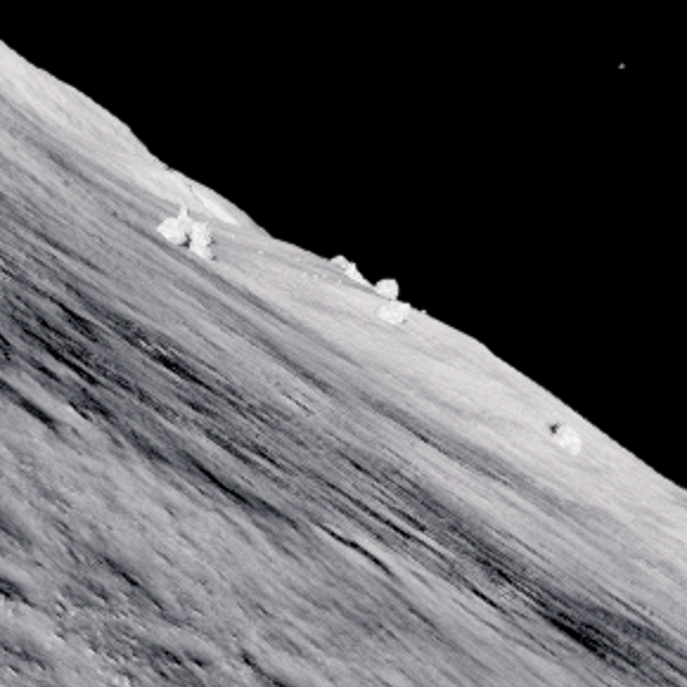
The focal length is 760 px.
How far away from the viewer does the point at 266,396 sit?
29.8 metres

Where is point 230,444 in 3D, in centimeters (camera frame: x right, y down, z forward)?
(-267, 226, 1974)

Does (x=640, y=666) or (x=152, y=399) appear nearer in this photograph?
(x=152, y=399)

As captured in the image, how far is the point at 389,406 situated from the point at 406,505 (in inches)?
1041

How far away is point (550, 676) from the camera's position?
1800cm

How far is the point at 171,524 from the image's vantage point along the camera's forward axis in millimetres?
12769

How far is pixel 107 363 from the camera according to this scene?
64.6 ft

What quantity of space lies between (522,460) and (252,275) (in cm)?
3264

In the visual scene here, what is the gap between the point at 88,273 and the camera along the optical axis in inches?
1233

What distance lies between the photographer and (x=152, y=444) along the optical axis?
1593cm

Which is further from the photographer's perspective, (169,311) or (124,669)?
(169,311)

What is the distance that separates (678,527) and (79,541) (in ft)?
246

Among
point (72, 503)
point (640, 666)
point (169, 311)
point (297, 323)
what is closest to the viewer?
point (72, 503)

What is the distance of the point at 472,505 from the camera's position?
35.8 meters

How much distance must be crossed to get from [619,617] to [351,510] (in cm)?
1673

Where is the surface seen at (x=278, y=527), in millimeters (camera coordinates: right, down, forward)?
(-1184, 3393, 15951)

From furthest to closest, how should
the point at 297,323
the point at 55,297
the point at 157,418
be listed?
1. the point at 297,323
2. the point at 55,297
3. the point at 157,418

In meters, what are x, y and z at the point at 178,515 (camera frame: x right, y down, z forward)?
(-2.59, 2.61, 13.31)

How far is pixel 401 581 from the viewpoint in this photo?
1771 cm

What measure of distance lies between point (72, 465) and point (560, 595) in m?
21.0

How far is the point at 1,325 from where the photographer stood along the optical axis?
17072 millimetres

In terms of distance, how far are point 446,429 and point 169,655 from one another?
51085 mm

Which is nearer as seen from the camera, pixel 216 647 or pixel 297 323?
pixel 216 647
